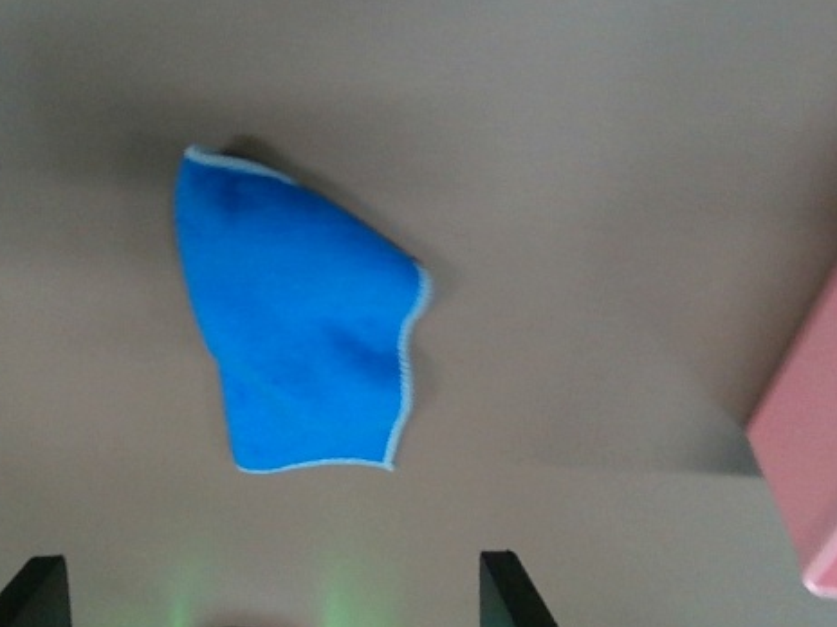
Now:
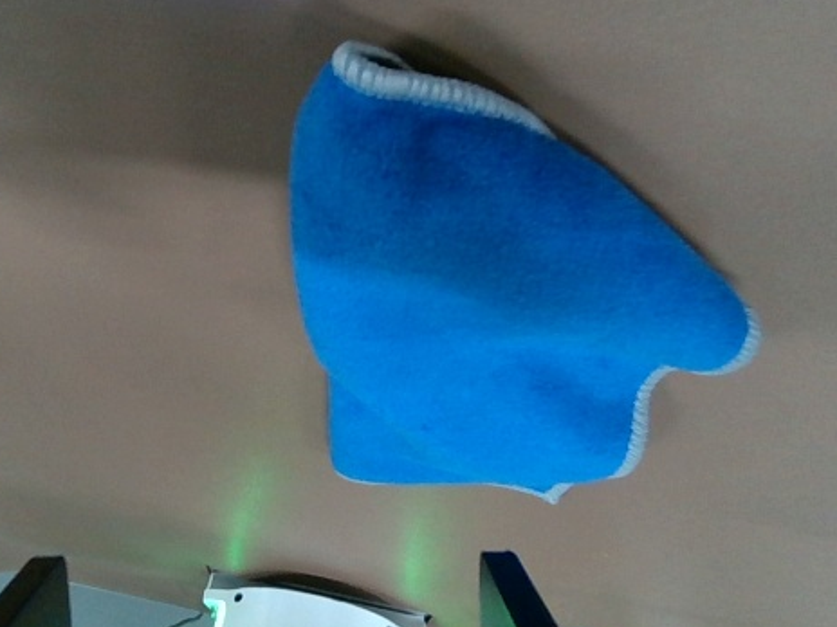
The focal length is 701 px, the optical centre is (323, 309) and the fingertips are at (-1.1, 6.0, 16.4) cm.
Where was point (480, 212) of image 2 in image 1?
[264, 217]
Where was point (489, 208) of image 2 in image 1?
[268, 215]
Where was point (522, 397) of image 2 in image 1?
[333, 358]
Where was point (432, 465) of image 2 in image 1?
[305, 443]
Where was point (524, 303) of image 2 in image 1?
[303, 272]
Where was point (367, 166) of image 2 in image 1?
[207, 199]
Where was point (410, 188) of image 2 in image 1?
[228, 207]
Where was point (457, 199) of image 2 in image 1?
[252, 211]
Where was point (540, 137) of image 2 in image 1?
[289, 184]
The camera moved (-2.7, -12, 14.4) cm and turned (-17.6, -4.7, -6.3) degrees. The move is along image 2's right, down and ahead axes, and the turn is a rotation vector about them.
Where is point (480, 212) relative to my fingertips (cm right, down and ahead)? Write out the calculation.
In image 1: (264, 217)
Lens distortion: small
Without the rotation = (264, 217) rotated by (17.6, 4.7, 6.3) degrees = (343, -21)
Shift in y = -21 - 212 = -233 px
Pixels from centre = -21 - 309 = -330 px
Depth = (focal length · move down - pixels from centre · move ahead) / shift = (701 · (-12) - (-330) · 14.4) / (-233) = (-8412 - (-4752)) / (-233) = -3660 / (-233) = 15.7 cm
Right of the camera = (x - centre x) · depth / focal length = (480 - 323) · 15.7 / 701 = 3.5 cm
Down from the camera = (y - centre y) · depth / focal length = (212 - 309) · 15.7 / 701 = -2.2 cm
From the fingertips = (right, down, depth) - fingertips = (3.5, -2.2, 15.7) - (-1.1, 6.0, 16.4) = (4.6, -8.2, -0.7) cm
Would the fingertips close on that exact spot? no
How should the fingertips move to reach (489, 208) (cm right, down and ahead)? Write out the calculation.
In image 1: (268, 215)
Lens distortion: small
Without the rotation = (268, 215) rotated by (17.6, 4.7, 6.3) degrees = (348, -23)
Shift in y = -23 - 208 = -231 px
Pixels from centre = -23 - 309 = -332 px
Depth = (focal length · move down - pixels from centre · move ahead) / shift = (701 · (-12) - (-332) · 14.4) / (-231) = (-8412 - (-4780.8)) / (-231) = -3631.2 / (-231) = 15.7 cm
Right of the camera = (x - centre x) · depth / focal length = (489 - 323) · 15.7 / 701 = 3.7 cm
Down from the camera = (y - centre y) · depth / focal length = (208 - 309) · 15.7 / 701 = -2.3 cm
From the fingertips = (right, down, depth) - fingertips = (3.7, -2.3, 15.7) - (-1.1, 6.0, 16.4) = (4.8, -8.3, -0.7) cm
Would the fingertips close on that exact spot? no
